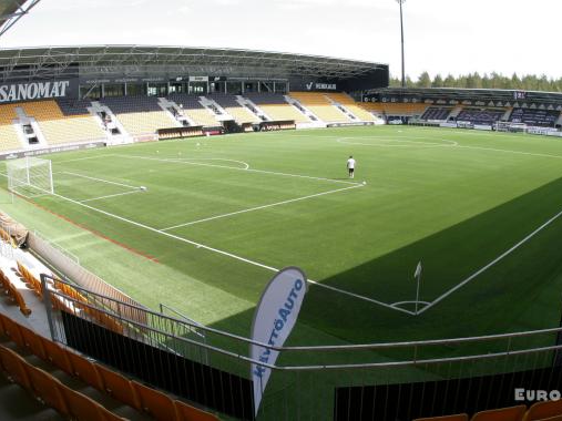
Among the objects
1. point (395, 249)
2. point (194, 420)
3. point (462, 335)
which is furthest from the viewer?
point (395, 249)

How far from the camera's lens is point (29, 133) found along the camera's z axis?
182ft

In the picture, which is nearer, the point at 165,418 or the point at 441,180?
the point at 165,418

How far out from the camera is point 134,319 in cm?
1084

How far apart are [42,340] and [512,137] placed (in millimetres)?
66392

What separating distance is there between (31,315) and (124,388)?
5.90 m

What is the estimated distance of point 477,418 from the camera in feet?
19.0

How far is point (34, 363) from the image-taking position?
28.1 ft

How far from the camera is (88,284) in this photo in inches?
557

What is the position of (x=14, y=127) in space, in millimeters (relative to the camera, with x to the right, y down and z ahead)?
(-30662, -9531, 55169)

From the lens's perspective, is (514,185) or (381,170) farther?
(381,170)

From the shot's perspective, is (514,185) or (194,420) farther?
(514,185)

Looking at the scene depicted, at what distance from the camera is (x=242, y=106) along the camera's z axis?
77.9 meters

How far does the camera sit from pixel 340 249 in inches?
729

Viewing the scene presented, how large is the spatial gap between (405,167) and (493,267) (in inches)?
861

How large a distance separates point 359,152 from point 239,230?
2847 centimetres

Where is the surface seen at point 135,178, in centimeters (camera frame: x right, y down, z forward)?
(-1053, -230, 3445)

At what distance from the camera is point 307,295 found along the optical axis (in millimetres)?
14700

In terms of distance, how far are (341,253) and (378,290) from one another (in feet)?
11.6

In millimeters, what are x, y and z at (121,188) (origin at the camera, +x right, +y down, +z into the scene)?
(-10400, -1412, 30975)

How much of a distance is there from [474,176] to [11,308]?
3042 cm

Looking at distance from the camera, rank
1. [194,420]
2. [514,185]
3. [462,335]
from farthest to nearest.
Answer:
[514,185] > [462,335] > [194,420]

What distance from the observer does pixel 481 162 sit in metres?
40.5
